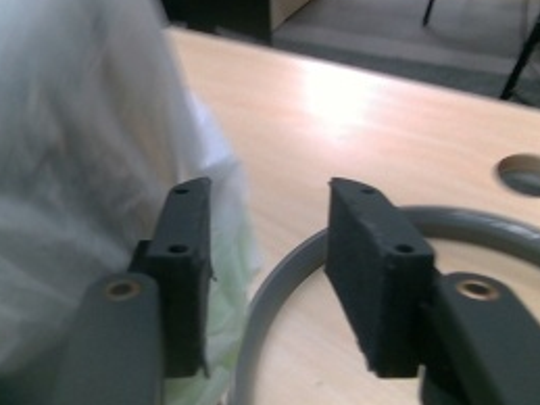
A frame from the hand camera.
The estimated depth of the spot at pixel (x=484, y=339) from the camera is 62 millimeters.
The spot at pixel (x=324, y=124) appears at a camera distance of 460 millimeters.
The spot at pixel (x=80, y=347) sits 53 millimeters from the camera.
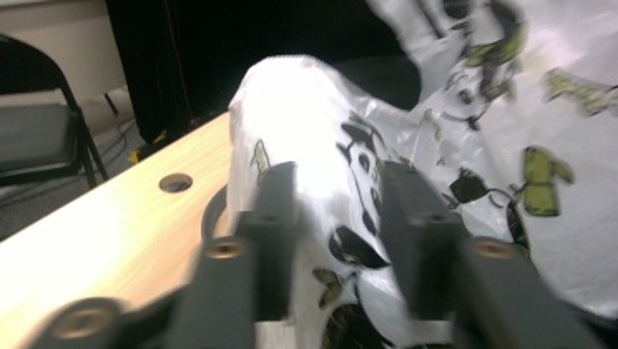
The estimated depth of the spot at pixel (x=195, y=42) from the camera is 1532 millimeters.
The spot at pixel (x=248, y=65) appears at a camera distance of 1510 millimeters.
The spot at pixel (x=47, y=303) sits 371 millimeters from the camera.
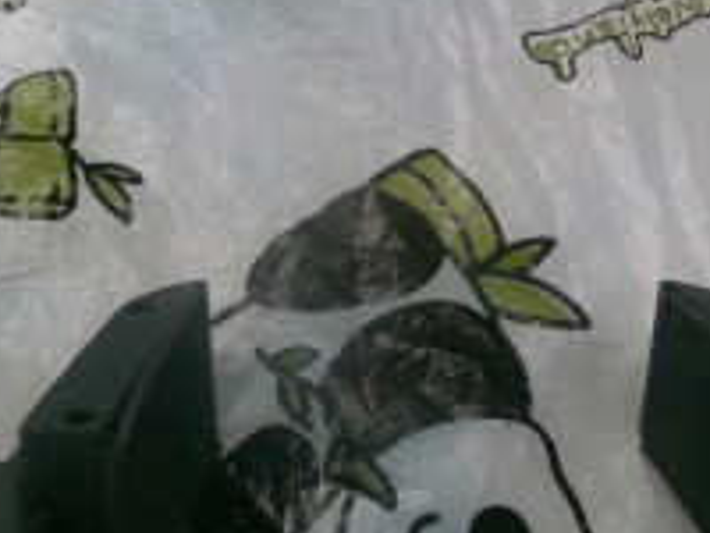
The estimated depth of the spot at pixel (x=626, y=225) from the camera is 151 millimeters.
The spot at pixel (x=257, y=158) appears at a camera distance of 158 millimeters.
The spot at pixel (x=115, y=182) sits 150 millimeters from the camera.
